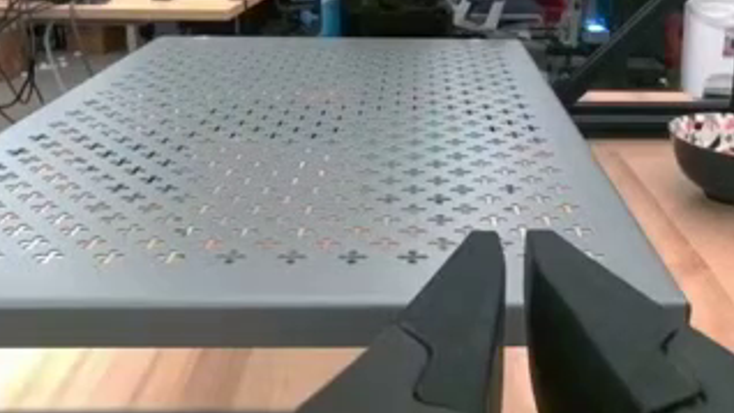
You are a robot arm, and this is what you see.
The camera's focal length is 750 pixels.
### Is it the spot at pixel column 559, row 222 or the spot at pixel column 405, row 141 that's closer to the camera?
The spot at pixel column 559, row 222

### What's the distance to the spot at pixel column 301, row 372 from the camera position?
41.6 centimetres

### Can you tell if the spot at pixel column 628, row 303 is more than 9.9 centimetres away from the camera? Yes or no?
No

